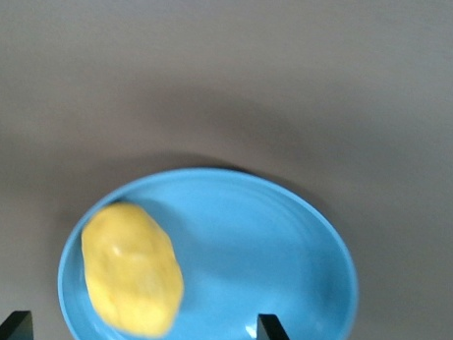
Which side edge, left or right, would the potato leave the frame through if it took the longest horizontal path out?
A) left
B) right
B
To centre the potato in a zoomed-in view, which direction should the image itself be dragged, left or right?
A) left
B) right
B
